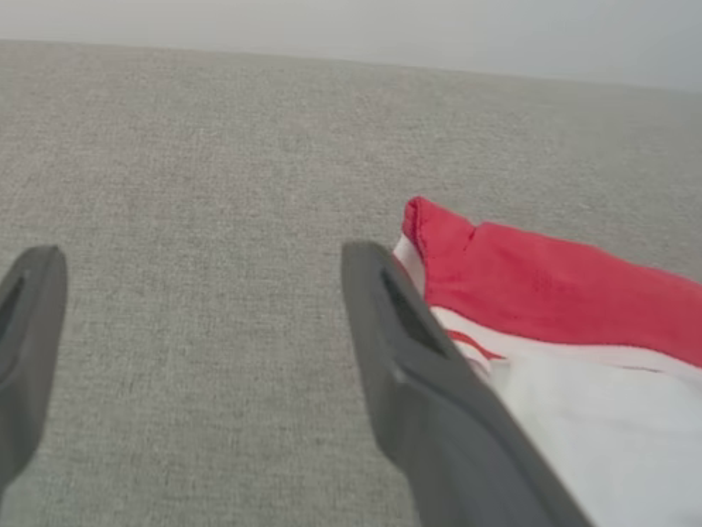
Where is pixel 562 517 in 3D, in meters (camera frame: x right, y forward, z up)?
(0.019, 0.070, -0.023)

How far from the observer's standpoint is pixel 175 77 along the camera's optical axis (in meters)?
0.403

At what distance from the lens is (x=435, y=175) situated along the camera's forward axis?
1.116ft

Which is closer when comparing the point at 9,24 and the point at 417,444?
the point at 417,444

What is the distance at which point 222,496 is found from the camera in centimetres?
20.5

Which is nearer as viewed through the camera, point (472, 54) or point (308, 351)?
point (308, 351)

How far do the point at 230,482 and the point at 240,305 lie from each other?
0.070 metres

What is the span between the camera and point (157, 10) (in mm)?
611

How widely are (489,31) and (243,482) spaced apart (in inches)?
22.21

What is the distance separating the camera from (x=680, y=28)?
68.9 centimetres

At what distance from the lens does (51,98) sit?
1.188ft

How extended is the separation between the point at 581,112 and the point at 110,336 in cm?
30.9

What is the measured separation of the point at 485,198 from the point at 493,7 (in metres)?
0.389

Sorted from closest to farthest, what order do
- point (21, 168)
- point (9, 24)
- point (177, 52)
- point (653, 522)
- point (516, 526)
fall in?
point (516, 526) → point (653, 522) → point (21, 168) → point (177, 52) → point (9, 24)

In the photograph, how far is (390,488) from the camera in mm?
218

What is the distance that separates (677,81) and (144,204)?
610mm

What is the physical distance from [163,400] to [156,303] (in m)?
0.043

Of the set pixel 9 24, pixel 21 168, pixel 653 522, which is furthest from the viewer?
pixel 9 24

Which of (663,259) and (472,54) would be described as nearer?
(663,259)

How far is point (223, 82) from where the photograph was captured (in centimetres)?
40.3

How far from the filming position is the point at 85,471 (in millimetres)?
201

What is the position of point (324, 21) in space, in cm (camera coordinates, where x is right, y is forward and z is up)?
(-2.4, 63.9, 22.8)

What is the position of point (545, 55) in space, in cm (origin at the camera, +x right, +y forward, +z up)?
(18.5, 69.1, 20.1)
